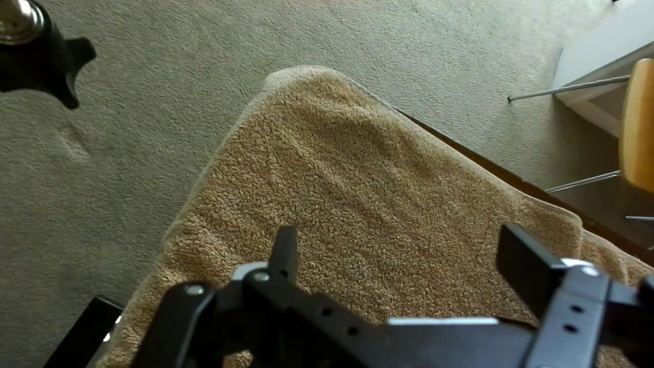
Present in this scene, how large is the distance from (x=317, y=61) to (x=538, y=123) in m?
0.963

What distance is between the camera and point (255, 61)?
4.079 feet

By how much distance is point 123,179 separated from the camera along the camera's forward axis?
1.057m

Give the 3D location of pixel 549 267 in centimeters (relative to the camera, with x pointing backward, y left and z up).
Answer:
(-12.6, -7.4, -2.7)

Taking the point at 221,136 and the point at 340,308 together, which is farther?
the point at 221,136

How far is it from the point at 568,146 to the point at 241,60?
1370 mm

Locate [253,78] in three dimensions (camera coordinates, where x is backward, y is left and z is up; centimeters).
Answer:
(-123.0, 24.9, 35.4)

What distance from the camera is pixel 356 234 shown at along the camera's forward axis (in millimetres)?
357

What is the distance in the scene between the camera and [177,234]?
31.0 cm

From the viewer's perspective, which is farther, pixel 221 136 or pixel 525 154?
pixel 525 154

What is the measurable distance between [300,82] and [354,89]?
5.7 centimetres

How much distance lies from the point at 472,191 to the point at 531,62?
149.8cm

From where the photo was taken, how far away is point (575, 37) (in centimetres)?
172.7

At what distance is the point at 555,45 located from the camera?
1.678 metres

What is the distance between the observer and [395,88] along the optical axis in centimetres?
137.7

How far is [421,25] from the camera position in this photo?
1.468 metres

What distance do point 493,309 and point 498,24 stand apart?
1555 mm

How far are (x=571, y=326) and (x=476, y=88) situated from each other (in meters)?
1.562

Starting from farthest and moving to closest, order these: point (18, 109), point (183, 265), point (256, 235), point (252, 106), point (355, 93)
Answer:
1. point (18, 109)
2. point (355, 93)
3. point (252, 106)
4. point (256, 235)
5. point (183, 265)

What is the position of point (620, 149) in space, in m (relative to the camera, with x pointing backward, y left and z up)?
(-1.079, -0.838, 0.106)

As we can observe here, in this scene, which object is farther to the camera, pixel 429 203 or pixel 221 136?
pixel 221 136

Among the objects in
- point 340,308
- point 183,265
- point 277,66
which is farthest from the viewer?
point 277,66

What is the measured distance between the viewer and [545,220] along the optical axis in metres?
0.425
